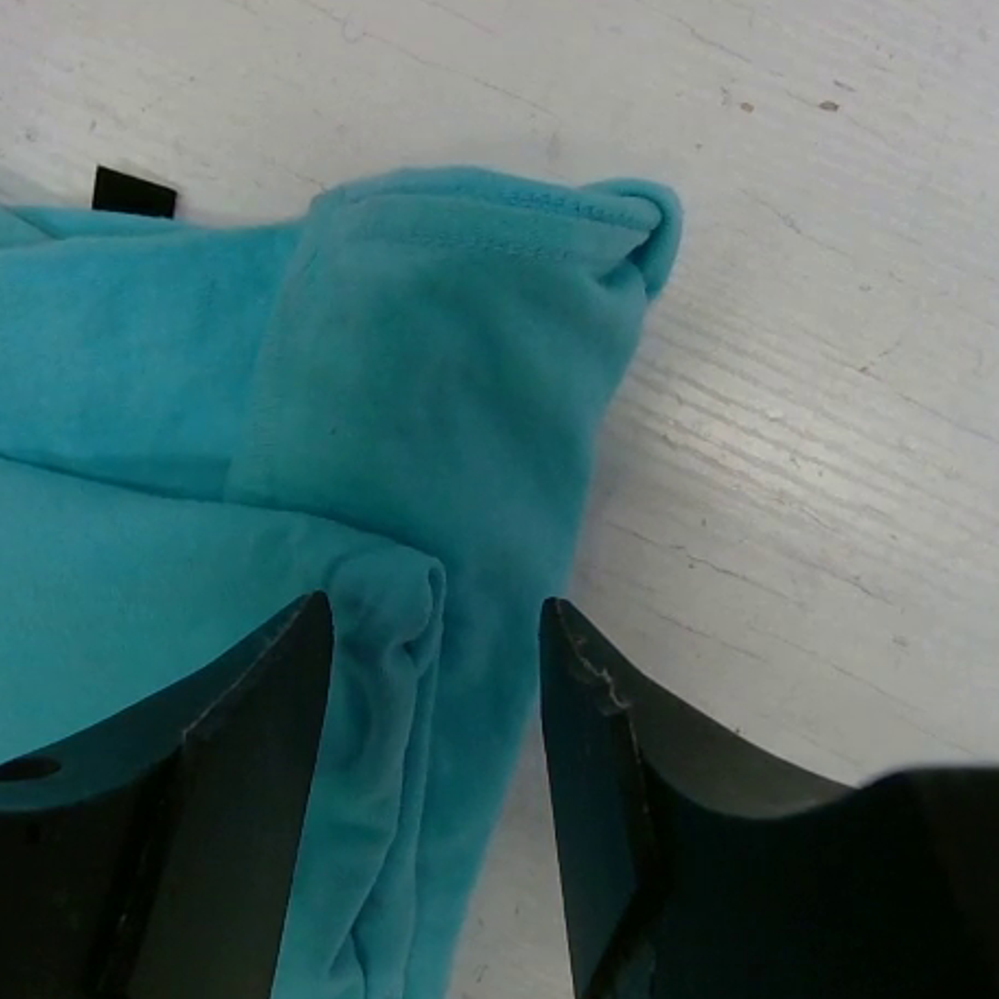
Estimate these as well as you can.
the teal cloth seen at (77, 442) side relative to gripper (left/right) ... left
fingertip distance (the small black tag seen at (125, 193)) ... 112 millimeters
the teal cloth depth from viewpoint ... 174 millimeters
